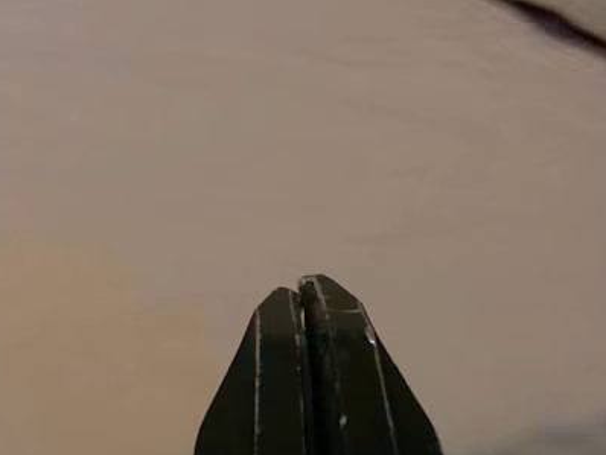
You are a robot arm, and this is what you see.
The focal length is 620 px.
distance from camera to the spot at pixel (251, 373) (millimeters): 81
the spot at pixel (44, 178) camera range (millimeters): 272
true distance the spot at pixel (495, 390) to the spot at pixel (519, 417) (millimeters): 13
the spot at pixel (54, 454) z distance from camera (millimeters): 198
closer one (the spot at pixel (519, 417), the spot at pixel (524, 212)): spot at pixel (519, 417)
est. distance the spot at pixel (44, 178) to the spot at pixel (317, 201) (millimeters): 123
